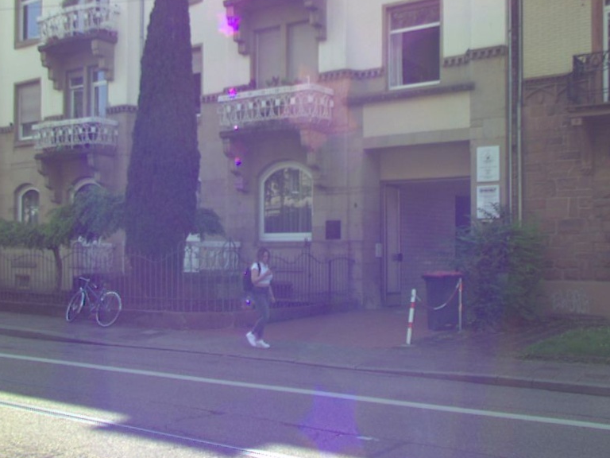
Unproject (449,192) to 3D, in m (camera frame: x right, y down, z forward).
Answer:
(4.24, -1.05, 23.96)

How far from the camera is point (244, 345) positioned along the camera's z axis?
13283 mm

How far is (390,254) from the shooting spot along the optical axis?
20572 mm

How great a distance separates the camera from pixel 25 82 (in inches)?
1079

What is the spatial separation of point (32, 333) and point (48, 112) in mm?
13150

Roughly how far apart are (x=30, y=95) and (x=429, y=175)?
50.6 feet

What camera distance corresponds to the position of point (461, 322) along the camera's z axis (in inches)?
580

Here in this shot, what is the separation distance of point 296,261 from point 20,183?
46.7ft

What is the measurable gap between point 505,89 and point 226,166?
8.06 m

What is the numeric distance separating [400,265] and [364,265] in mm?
1773

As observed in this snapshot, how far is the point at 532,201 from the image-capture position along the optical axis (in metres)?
17.6

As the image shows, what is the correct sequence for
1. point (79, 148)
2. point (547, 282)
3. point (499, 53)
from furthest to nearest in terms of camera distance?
point (79, 148)
point (499, 53)
point (547, 282)

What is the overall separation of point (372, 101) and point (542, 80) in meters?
3.94

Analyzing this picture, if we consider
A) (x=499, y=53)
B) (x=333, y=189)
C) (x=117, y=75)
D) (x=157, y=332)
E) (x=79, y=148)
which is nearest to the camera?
(x=157, y=332)

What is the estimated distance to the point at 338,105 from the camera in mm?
19880

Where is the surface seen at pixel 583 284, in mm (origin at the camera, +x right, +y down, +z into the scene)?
(5695, 1105, 16971)

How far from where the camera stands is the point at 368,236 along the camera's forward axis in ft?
64.8

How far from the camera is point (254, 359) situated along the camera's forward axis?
1206 centimetres

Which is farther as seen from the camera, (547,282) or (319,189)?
(319,189)

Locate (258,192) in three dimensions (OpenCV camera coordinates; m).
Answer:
(-1.28, -0.94, 21.31)

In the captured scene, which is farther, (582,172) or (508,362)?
(582,172)

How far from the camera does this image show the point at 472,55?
18051 millimetres

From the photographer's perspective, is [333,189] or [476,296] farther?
[333,189]
